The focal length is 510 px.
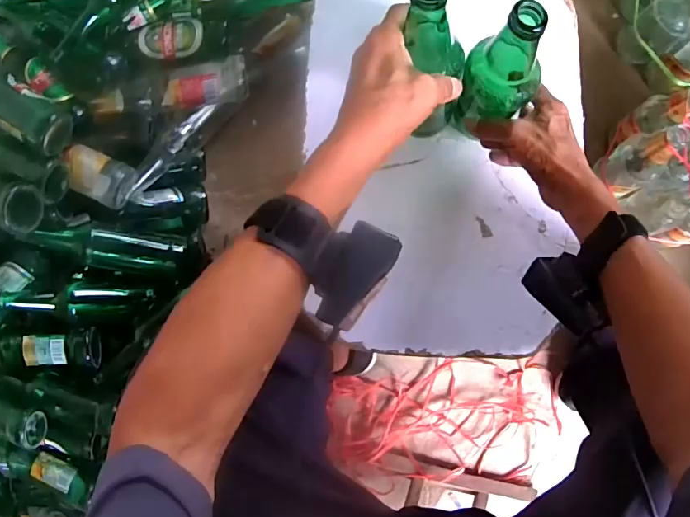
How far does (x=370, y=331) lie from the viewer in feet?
1.855

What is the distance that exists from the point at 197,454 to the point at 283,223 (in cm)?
14.9

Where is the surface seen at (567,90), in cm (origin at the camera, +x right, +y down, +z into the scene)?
(25.9, -19.2, 52.6)

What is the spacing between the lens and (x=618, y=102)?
759 millimetres

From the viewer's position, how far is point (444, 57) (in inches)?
14.98

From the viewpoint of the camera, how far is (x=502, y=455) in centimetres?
77.0

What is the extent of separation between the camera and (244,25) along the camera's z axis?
747 millimetres

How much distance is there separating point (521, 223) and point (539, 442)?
41.6 cm

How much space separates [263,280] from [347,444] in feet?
1.827

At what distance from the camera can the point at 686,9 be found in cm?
55.1

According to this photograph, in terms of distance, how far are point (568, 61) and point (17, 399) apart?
0.877 metres

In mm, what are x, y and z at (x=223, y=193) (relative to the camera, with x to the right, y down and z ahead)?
(-202, -108, 826)

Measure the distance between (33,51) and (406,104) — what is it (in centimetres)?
60.5

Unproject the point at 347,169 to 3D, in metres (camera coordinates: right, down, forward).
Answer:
(0.001, -0.059, 0.335)

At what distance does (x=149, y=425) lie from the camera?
0.257 meters

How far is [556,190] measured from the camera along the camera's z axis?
385 millimetres

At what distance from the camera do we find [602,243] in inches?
13.20
